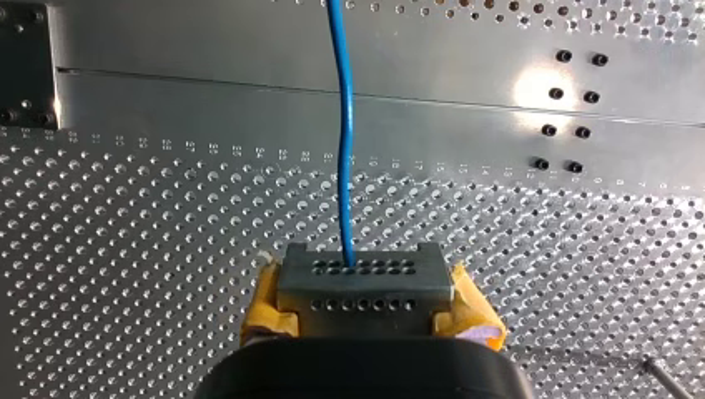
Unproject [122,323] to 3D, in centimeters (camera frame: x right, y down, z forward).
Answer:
(-22.5, 10.6, 48.6)

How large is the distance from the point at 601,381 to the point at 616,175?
0.22 metres

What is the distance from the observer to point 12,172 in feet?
1.44

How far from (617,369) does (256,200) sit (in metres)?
0.40

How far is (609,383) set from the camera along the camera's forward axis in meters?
0.51

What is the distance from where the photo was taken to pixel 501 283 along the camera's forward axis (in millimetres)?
477

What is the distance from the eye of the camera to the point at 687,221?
0.46 metres

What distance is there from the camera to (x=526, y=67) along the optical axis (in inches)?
16.40

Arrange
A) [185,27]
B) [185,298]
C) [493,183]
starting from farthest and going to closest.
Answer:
[185,298]
[493,183]
[185,27]

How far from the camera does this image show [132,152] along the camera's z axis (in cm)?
43.6

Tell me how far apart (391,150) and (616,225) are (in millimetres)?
218

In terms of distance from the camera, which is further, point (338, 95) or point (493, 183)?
point (493, 183)

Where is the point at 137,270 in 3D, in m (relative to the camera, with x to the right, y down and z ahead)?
(-0.203, 0.053, 0.469)

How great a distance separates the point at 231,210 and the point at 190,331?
0.14m

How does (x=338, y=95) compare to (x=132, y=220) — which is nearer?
(x=338, y=95)

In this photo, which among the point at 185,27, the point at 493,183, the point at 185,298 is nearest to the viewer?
the point at 185,27

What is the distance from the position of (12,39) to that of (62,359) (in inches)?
11.88

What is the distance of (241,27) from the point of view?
405mm

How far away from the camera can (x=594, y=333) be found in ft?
1.62

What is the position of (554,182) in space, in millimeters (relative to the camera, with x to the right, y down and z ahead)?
(178, -28, 447)

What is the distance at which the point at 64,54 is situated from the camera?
0.41 meters

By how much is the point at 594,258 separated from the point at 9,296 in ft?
1.82

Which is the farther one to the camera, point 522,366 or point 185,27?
point 522,366
